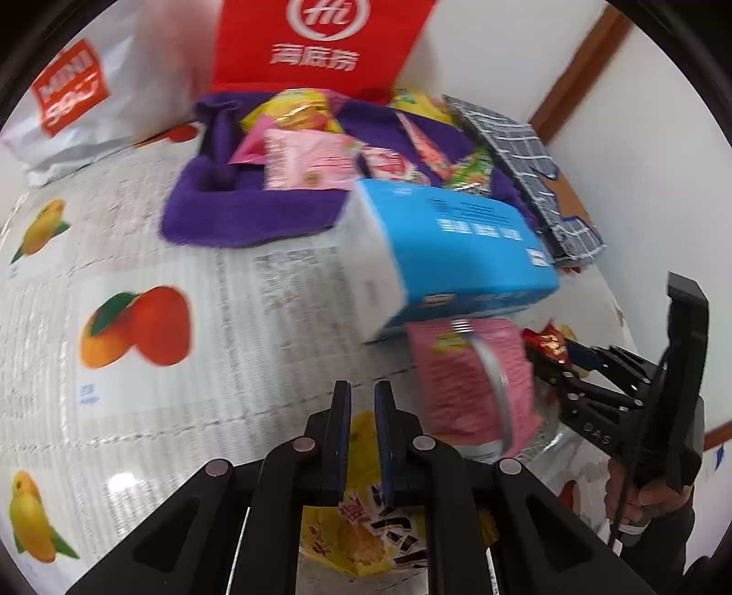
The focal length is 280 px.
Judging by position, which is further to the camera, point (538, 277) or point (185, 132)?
point (185, 132)

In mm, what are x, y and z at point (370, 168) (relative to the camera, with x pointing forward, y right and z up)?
(227, 9, 134)

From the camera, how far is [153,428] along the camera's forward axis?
107mm

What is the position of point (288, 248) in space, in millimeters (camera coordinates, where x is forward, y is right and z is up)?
(183, -49, 48)

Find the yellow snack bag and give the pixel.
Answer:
(366, 526)

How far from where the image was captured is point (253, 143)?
18.7cm

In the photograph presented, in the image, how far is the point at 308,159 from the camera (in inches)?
6.82

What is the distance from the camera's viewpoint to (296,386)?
0.475 feet

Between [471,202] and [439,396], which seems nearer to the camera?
[439,396]

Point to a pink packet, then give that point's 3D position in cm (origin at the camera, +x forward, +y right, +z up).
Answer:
(311, 158), at (17.3, -3.4, 11.3)

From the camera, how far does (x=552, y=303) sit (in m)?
0.26

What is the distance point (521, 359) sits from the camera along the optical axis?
0.449 feet

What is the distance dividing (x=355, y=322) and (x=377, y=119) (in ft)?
0.94

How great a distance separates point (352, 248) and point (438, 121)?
0.33 m

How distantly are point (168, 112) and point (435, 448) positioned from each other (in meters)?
0.37

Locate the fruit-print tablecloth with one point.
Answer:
(137,366)

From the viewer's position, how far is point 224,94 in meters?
0.21

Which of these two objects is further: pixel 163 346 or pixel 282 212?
pixel 282 212

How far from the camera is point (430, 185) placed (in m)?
0.27

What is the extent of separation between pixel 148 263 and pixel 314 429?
155 millimetres
